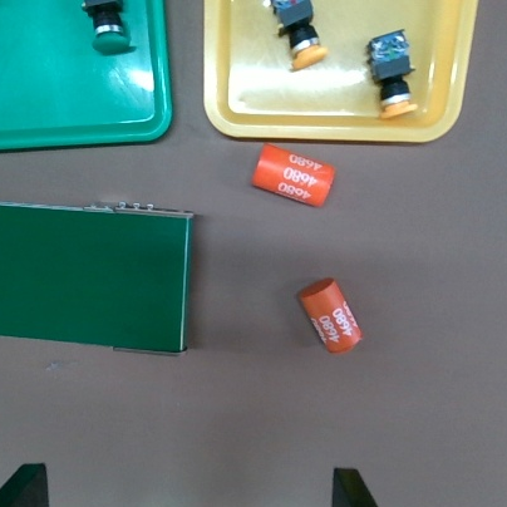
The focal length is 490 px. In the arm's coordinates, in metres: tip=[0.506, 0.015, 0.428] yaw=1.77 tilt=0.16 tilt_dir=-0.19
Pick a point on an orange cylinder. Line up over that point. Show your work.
Orange cylinder: at (321, 300)
Going straight down, the gripper lands at: (236, 256)
Offset right in the image ~ 0.098 m
Offset up in the image ~ -0.043 m
Image right, in the arm's axes = (cos(yaw), sin(yaw)) = (cos(1.77), sin(1.77)) = (-0.198, 0.980)
Image up, in the arm's axes = (-sin(yaw), cos(yaw)) = (-0.980, -0.198)
Move = offset right * image right + offset up * image up = 0.098 * (-0.198, 0.980) + (-0.043) * (-0.980, -0.198) = (0.023, 0.105) m
Goal = tip + move = (0.506, 0.015) + (0.023, 0.105) = (0.529, 0.120) m
Length of the move = sqrt(0.023**2 + 0.105**2) = 0.107 m
Lined up before moving (within 0.02 m)? 0.107 >= 0.02, so no
